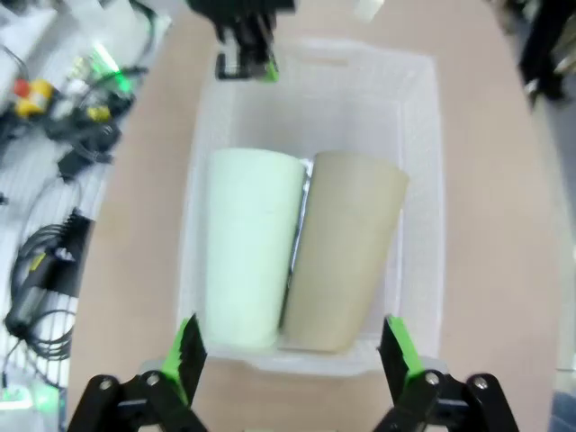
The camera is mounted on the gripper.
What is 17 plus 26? 43
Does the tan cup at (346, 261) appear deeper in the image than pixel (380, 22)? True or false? false
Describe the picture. Two cups, one pale green and one tan, lie side by side in a clear plastic bin on a light brown table, with black and green gripper fingers in front and cables off to the left.
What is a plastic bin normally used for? It is used for holding and storing things.
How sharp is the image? Somewhat blurry, but brightly lit.
